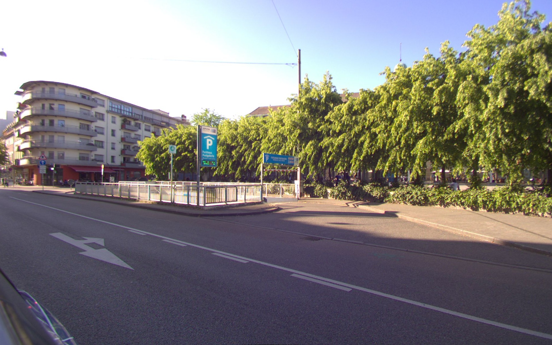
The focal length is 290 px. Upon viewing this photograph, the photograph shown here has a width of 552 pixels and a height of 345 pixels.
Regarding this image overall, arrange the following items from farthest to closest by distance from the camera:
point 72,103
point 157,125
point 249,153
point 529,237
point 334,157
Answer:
point 157,125 > point 72,103 > point 249,153 > point 334,157 > point 529,237

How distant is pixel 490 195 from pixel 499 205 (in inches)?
18.8

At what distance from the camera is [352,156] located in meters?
17.3

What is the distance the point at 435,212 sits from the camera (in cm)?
1177

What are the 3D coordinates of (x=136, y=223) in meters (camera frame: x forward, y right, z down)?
(9.92, -4.69, 1.75)

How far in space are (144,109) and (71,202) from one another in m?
57.1

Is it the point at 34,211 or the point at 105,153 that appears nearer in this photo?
the point at 34,211

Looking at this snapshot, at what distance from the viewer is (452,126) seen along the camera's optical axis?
1215 centimetres

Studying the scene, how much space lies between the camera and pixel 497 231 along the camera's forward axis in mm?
7862

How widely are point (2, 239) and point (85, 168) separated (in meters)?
56.9

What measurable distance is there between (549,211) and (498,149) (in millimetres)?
2684

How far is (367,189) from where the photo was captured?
1691 centimetres

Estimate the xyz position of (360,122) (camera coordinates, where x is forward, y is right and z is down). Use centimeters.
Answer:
(1629, 506, -273)

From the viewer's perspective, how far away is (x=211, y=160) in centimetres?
1468

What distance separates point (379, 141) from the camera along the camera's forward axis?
49.9 ft

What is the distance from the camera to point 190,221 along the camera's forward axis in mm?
10713

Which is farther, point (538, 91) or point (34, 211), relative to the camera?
point (34, 211)

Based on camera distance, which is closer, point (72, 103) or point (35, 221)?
point (35, 221)

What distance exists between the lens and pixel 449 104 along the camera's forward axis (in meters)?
13.4

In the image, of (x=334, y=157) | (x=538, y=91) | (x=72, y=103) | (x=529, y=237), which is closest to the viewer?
(x=529, y=237)

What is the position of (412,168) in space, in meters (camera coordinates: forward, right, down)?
(14.20, 6.99, -0.12)

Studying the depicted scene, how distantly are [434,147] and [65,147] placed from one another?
58832mm

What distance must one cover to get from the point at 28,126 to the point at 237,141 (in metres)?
53.1
